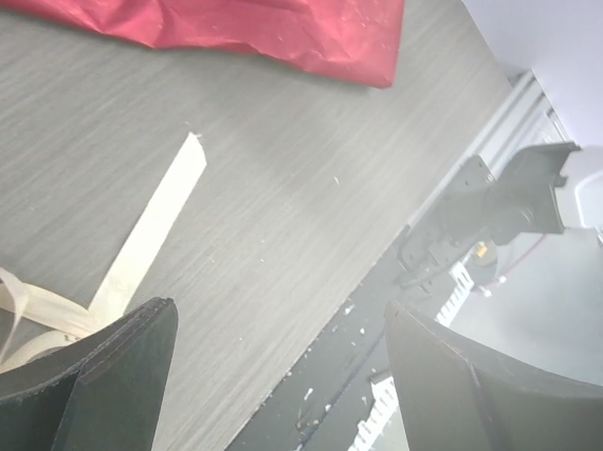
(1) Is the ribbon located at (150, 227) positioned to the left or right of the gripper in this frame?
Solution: Left
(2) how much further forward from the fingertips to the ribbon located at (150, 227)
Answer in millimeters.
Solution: 159mm
